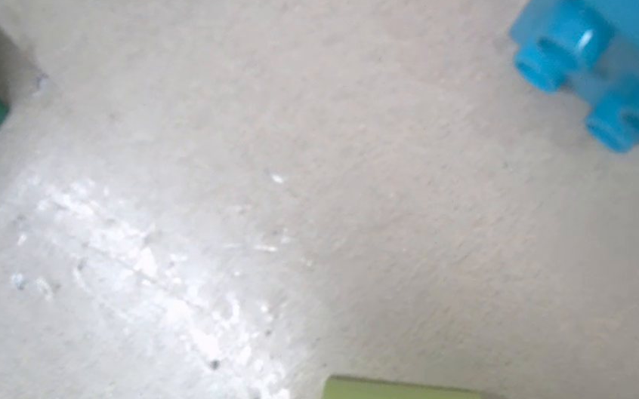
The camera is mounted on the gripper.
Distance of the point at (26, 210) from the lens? Approximately 11.2 cm.
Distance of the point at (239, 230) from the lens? Approximately 10.5 cm.
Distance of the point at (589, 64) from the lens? Approximately 6.7 cm.
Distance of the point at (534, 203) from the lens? Approximately 9.4 cm.
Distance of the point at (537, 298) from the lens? Approximately 9.5 cm.
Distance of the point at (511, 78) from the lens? Approximately 9.4 cm.
